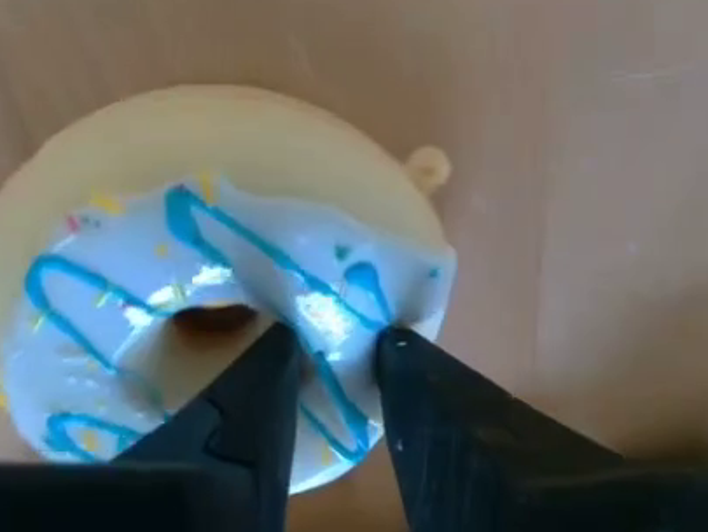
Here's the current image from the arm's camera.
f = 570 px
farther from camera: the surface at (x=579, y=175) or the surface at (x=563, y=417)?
the surface at (x=563, y=417)
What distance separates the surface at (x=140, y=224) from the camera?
~75 mm
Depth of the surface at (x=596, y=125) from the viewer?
~107 mm
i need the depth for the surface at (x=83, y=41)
~88 mm
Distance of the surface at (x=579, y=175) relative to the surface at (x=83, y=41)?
~92 mm
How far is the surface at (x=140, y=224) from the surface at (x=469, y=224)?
~65 mm
